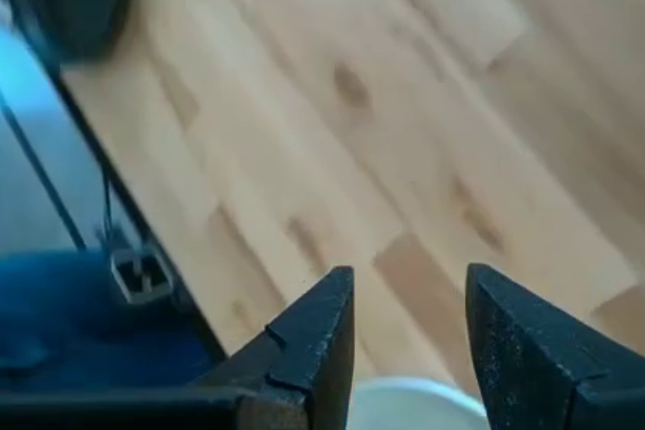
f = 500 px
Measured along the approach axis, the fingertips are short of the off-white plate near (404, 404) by 0.171 metres.
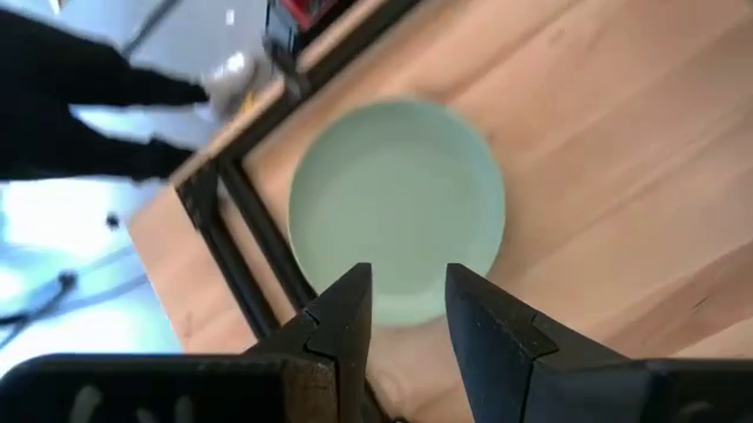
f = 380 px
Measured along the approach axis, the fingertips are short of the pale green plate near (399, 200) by 0.252 metres.
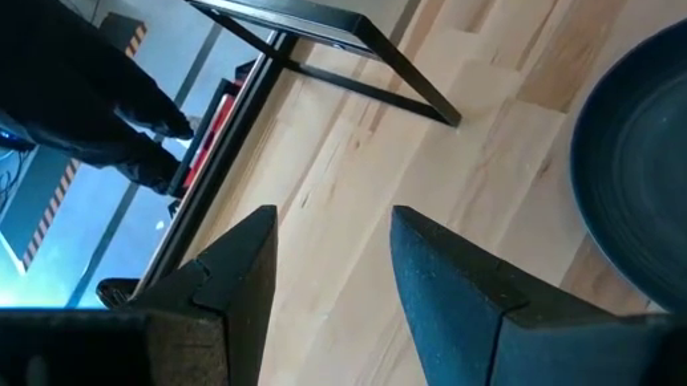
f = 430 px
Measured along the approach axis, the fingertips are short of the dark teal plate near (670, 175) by 0.148 metres.
